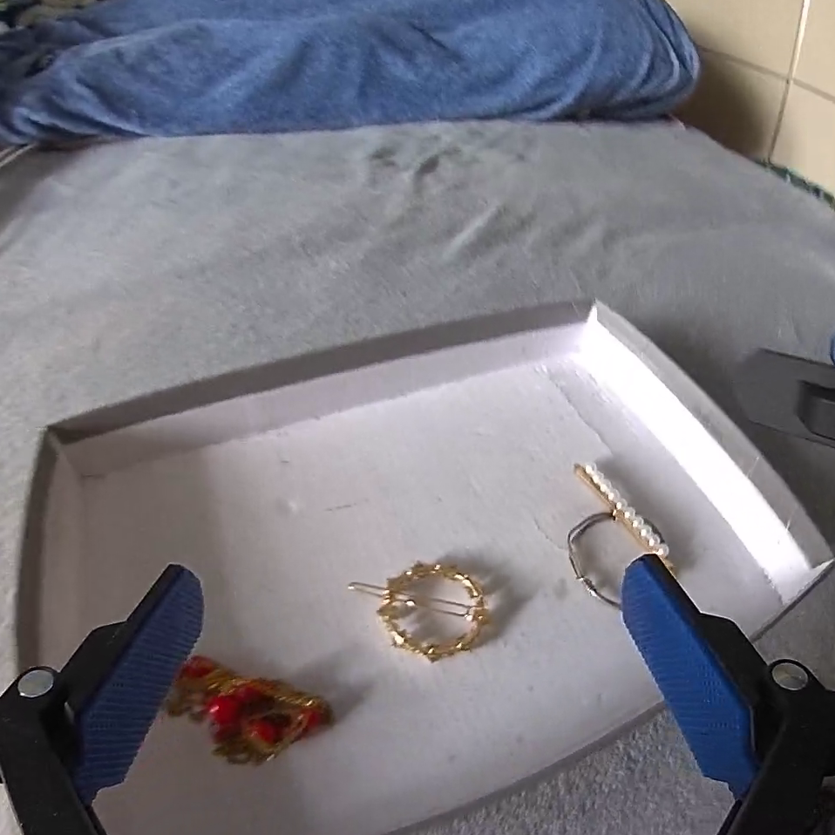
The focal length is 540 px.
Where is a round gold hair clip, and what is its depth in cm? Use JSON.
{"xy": [397, 596], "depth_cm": 18.9}
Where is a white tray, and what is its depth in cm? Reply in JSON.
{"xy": [300, 478], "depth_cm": 23.3}
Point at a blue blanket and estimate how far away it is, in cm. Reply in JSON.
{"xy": [489, 25], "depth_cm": 75.0}
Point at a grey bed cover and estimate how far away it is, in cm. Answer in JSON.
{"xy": [63, 285], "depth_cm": 35.8}
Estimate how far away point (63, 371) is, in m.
0.283
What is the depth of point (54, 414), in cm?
25.7
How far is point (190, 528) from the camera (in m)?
0.211
